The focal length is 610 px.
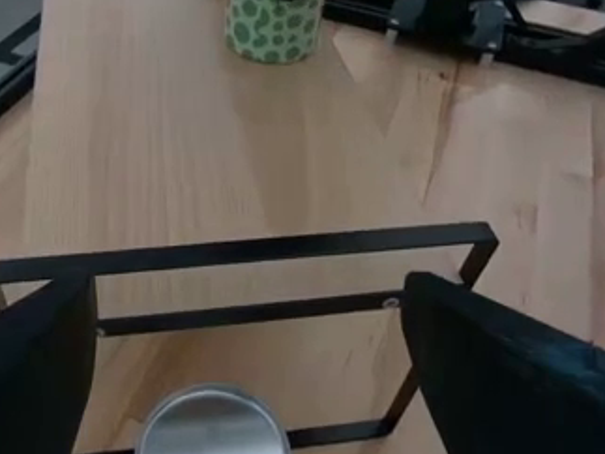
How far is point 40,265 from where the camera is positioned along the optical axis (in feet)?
0.707

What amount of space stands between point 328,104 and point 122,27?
0.156 metres

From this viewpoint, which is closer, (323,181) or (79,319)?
(79,319)

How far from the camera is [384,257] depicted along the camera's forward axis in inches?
11.42

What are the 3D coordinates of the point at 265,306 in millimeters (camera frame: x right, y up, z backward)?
(-17, -34, -263)

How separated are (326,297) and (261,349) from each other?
0.160 meters

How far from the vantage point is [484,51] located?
0.696 m

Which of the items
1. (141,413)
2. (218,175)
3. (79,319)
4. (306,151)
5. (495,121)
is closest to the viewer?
(79,319)

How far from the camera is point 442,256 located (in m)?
0.293

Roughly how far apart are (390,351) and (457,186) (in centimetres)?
19.1

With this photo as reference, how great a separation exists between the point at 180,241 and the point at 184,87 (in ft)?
0.411

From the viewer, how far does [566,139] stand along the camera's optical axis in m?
0.634

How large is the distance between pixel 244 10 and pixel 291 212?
6.06 inches

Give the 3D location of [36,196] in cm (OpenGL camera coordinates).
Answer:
(-13.1, 1.5, -28.3)

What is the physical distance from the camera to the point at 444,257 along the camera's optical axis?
0.293 metres

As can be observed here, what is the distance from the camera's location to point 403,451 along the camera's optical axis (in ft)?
1.269

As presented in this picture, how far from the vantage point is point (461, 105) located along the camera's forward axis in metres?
0.646

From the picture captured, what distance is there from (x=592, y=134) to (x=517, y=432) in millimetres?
633

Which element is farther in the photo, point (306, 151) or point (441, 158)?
point (441, 158)

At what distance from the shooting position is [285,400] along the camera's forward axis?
39.5 cm

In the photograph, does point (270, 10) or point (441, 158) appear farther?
point (441, 158)

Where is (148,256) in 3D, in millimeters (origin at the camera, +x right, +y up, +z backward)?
(-59, -11, -228)

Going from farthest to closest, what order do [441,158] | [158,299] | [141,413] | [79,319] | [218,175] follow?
1. [441,158]
2. [141,413]
3. [218,175]
4. [158,299]
5. [79,319]
